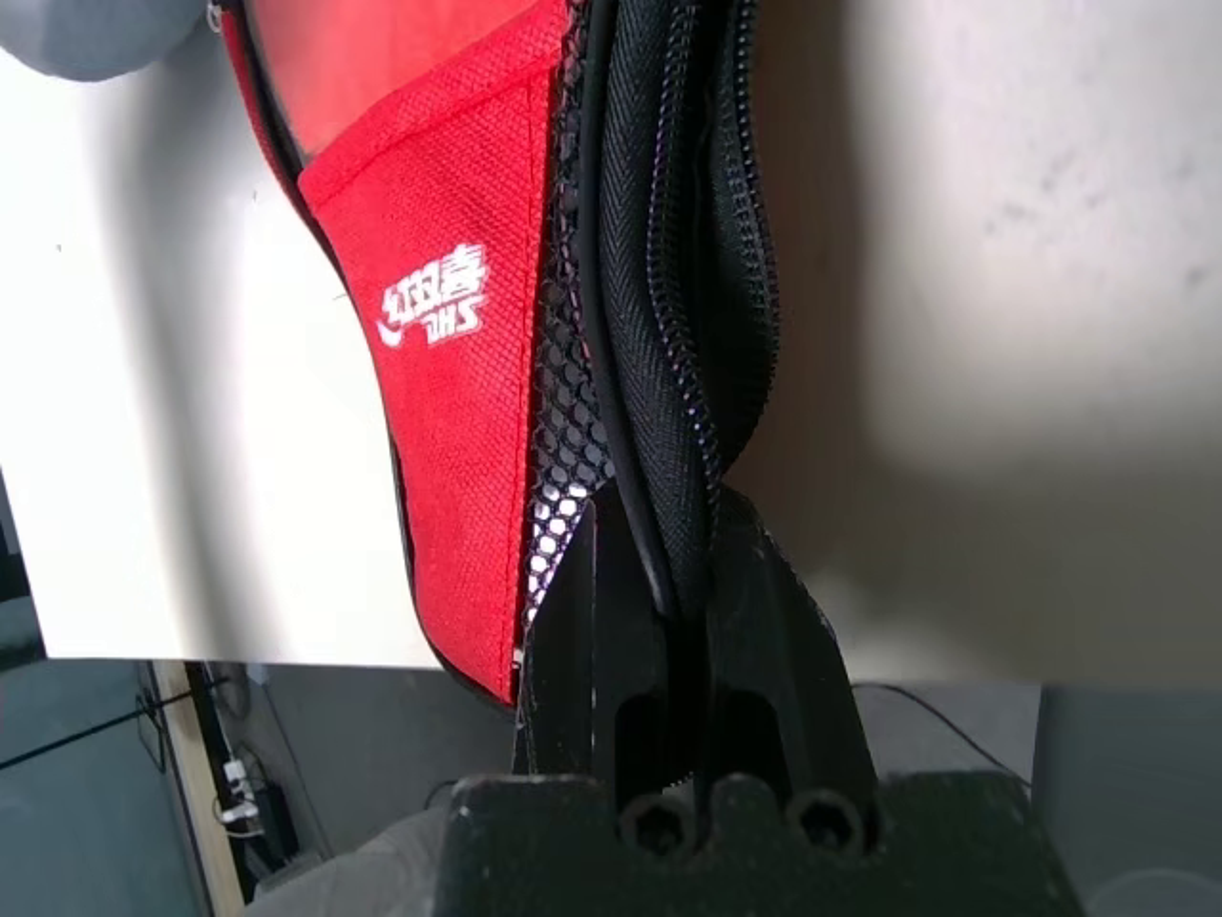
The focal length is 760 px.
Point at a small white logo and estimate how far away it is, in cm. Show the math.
Location: (440, 297)
Edges: (424, 269), (447, 338)
Span in pixels = sqrt((447 - 424)^2 + (338 - 269)^2) = 73 px
Actual span: about 1.3 cm
Distance = focal length * actual span / span in pixels = 760 * 1.3 / 73 = 13.5 cm
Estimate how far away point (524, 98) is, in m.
0.111
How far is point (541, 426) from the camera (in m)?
0.117
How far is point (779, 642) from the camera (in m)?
0.085
